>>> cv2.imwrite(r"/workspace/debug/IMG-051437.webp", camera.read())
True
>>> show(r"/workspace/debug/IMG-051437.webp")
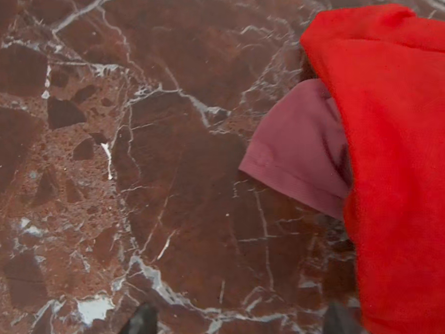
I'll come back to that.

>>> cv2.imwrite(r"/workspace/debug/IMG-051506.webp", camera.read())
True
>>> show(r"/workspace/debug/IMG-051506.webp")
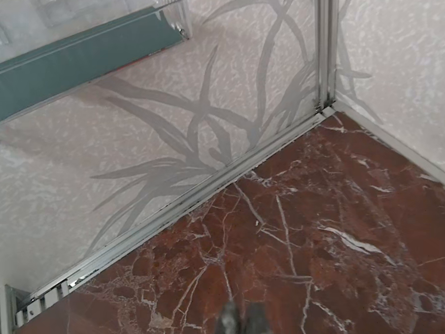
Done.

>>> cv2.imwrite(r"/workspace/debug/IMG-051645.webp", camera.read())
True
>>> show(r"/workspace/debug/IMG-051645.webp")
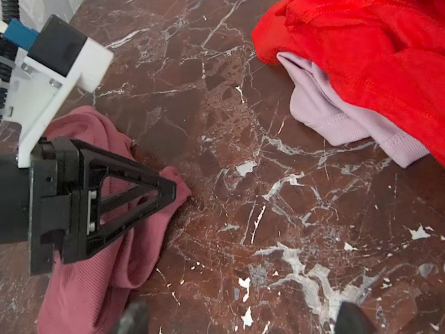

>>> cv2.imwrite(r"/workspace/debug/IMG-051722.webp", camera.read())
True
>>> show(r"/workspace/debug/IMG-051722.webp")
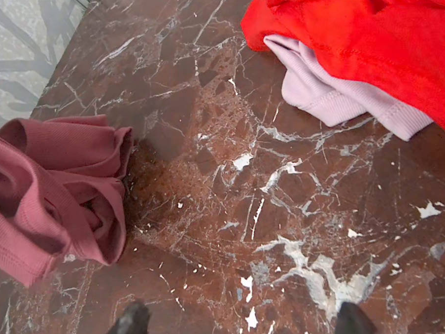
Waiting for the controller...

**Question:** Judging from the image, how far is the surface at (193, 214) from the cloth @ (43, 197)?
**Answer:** About 5.0 inches.

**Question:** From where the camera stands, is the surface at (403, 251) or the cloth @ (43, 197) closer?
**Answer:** The surface at (403, 251).

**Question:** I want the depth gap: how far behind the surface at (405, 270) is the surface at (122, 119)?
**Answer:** About 10.3 inches.

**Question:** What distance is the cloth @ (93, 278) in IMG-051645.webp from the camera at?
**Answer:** About 11.7 inches.

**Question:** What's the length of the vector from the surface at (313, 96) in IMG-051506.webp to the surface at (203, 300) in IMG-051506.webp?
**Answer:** About 18.9 inches.

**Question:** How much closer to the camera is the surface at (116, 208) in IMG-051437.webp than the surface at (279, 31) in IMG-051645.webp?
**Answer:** 3.6 inches.

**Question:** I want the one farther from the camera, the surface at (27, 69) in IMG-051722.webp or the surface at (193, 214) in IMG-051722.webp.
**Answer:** The surface at (27, 69) in IMG-051722.webp.

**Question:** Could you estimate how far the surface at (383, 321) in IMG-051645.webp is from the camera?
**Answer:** About 9.1 inches.

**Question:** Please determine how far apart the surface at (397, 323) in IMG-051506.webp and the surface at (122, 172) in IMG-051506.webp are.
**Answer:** About 19.0 inches.

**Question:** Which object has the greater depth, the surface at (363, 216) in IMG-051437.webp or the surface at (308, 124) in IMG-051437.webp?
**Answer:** The surface at (308, 124) in IMG-051437.webp.

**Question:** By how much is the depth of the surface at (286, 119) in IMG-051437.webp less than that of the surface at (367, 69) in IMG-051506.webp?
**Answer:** 14.4 inches.

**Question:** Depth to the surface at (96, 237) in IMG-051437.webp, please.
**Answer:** About 9.3 inches.

